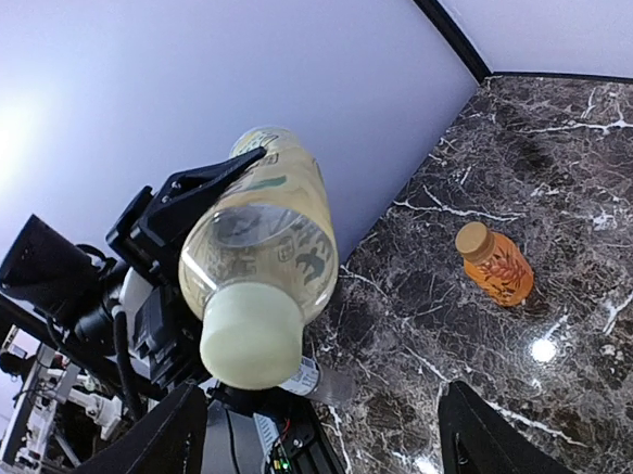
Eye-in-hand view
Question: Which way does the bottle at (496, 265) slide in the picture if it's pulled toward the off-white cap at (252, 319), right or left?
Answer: left

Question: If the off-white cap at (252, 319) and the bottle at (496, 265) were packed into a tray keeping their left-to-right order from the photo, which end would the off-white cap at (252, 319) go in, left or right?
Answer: left

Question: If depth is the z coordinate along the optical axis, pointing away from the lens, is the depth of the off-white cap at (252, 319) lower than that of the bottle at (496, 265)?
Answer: yes

